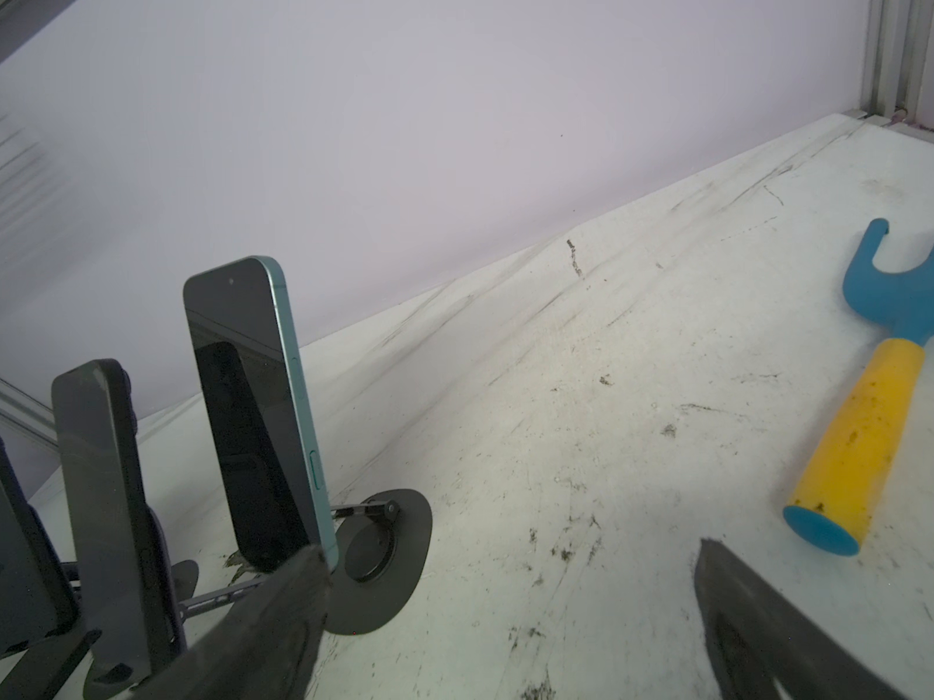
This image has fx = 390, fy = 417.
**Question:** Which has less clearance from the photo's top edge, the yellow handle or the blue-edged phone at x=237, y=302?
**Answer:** The blue-edged phone.

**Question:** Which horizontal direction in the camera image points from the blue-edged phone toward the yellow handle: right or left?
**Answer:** Right.

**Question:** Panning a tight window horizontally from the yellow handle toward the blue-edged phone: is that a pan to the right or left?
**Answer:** Left.

